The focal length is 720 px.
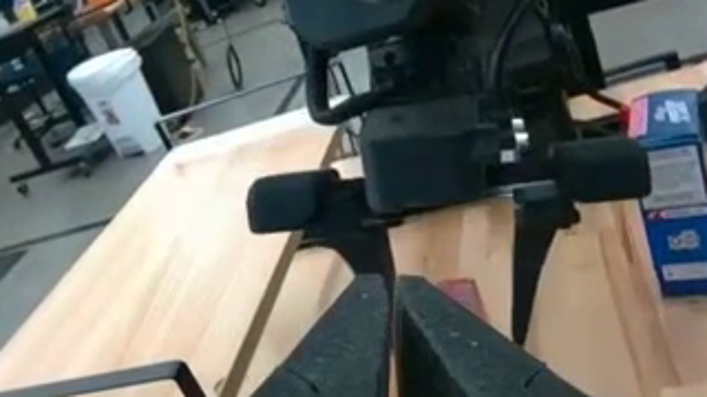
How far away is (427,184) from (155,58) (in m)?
4.09

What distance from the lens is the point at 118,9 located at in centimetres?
426.5

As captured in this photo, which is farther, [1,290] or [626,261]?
[1,290]

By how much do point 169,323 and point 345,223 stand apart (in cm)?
13.7

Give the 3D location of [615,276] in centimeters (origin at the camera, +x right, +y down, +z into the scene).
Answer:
(19.2, 5.8, 53.7)

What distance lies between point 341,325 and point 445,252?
57.0 cm

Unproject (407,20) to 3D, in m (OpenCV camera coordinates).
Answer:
(0.020, -0.067, 0.267)

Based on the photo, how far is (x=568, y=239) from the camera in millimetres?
598

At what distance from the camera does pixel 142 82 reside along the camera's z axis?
3.85m

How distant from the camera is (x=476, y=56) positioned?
12.86 inches

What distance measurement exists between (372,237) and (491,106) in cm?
8.9

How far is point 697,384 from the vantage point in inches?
16.85

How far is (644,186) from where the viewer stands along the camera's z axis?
317 mm

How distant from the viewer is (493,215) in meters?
0.67

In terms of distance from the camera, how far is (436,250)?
0.65 meters

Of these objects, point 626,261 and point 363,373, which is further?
point 626,261

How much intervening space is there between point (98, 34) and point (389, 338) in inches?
188.77

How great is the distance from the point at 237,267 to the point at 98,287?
4.67 inches

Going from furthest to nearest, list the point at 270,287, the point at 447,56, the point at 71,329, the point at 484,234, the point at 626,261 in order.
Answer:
the point at 484,234
the point at 626,261
the point at 71,329
the point at 270,287
the point at 447,56

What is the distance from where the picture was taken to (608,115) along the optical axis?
714 millimetres

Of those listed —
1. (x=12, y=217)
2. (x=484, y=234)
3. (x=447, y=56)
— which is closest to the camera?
(x=447, y=56)

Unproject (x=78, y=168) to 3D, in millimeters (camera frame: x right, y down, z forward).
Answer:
(-1724, -188, 4399)
